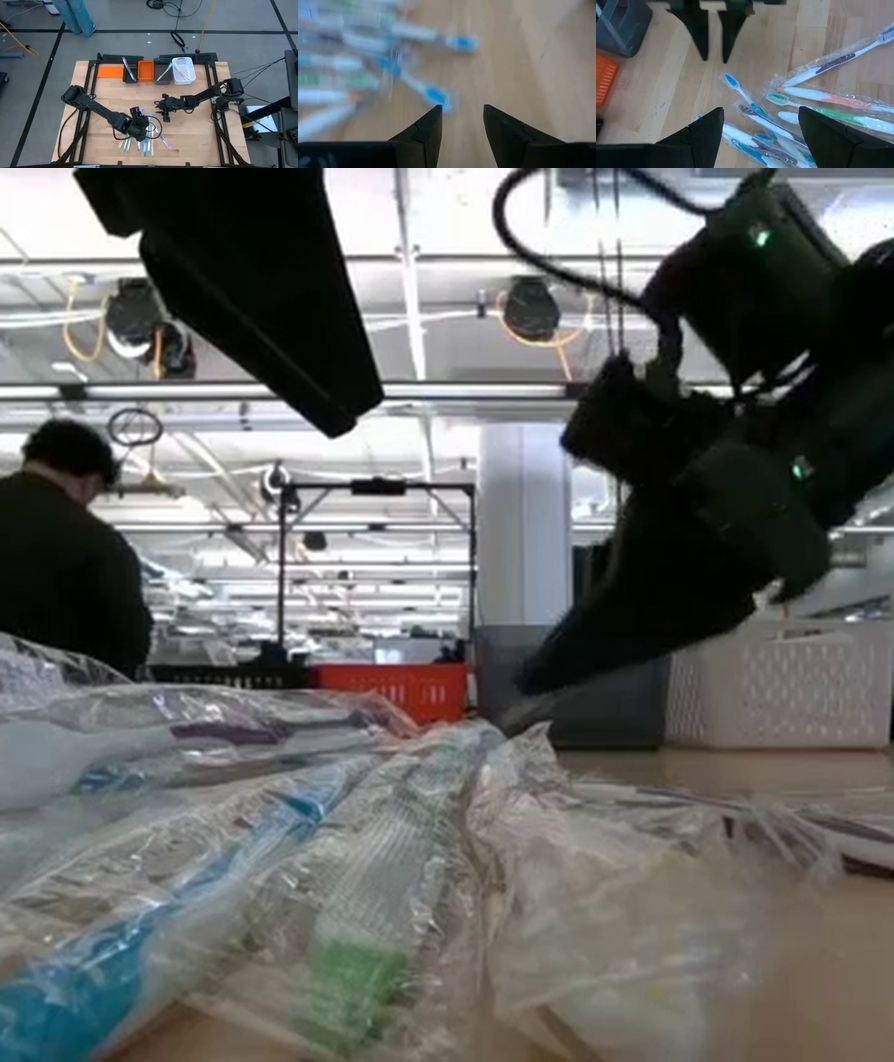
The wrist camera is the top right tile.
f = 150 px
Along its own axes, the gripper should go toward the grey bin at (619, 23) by 23.7 centimetres left and 6.8 centimetres up.
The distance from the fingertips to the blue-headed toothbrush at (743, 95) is 12.8 centimetres.
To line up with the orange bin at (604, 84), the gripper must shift left.
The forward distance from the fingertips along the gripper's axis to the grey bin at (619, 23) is 19.0 centimetres.
